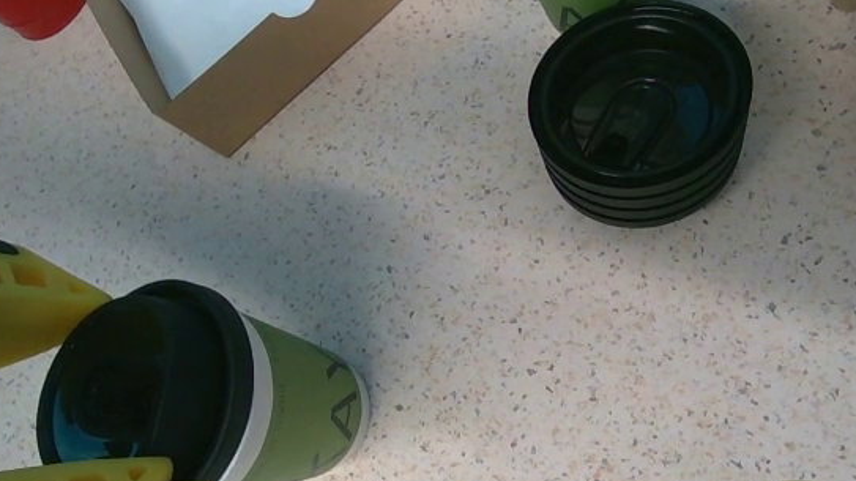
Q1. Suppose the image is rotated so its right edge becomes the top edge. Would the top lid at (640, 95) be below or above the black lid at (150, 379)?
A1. above

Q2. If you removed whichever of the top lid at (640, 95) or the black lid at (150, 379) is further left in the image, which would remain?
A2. the top lid

